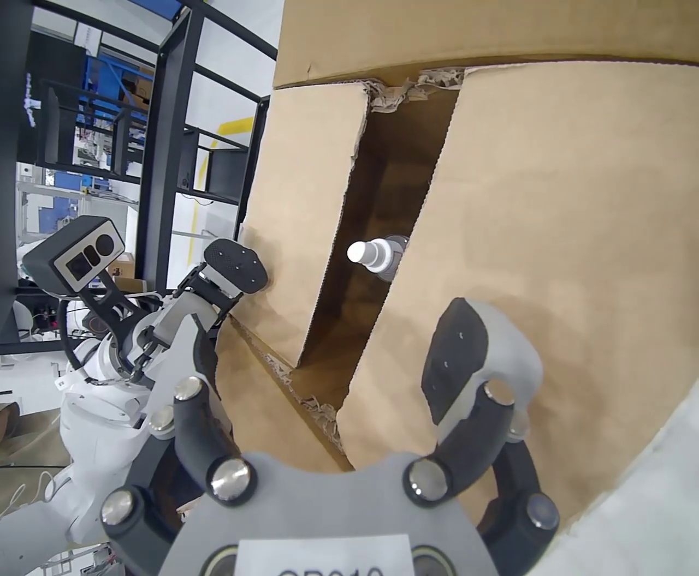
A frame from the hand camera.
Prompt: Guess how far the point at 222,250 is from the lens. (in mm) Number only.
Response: 239

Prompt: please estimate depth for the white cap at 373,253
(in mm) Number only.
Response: 191

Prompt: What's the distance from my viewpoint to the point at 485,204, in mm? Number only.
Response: 116

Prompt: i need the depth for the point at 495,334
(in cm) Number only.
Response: 7.8

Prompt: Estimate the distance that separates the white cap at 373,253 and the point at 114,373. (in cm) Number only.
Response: 29.0

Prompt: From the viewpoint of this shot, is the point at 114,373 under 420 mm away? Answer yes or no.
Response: yes

